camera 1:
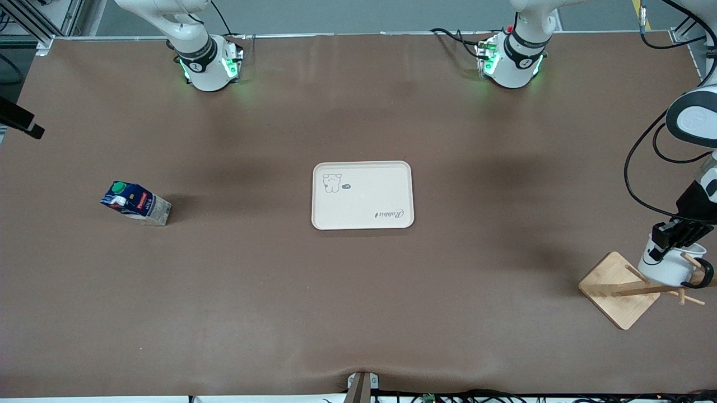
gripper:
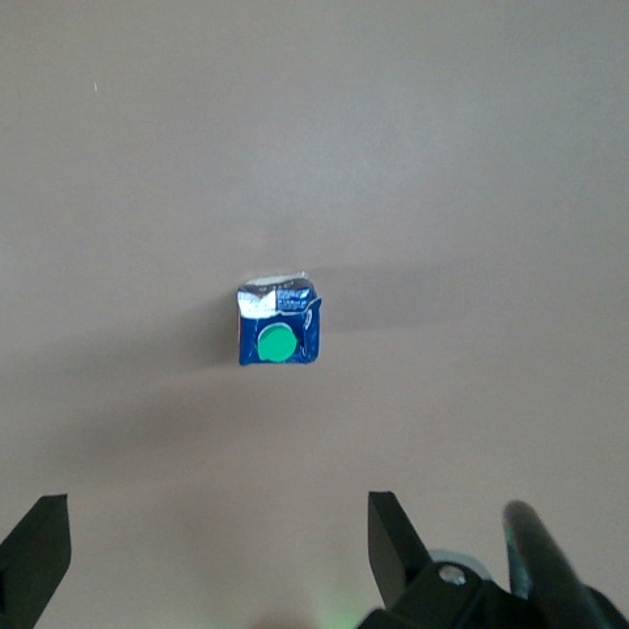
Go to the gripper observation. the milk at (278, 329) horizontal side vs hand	right
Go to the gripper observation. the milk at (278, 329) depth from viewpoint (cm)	43.0
